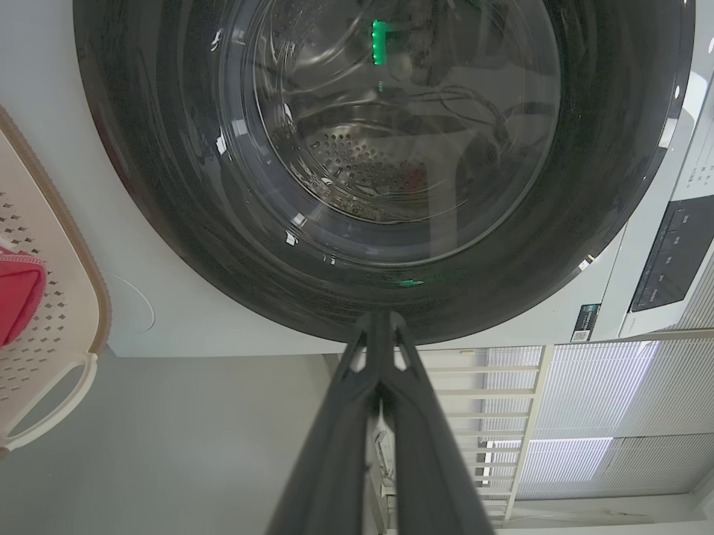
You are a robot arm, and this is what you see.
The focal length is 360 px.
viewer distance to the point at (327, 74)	14.0 in
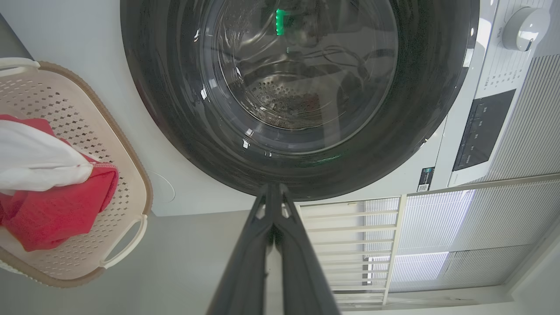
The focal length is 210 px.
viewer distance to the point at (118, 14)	13.1 in
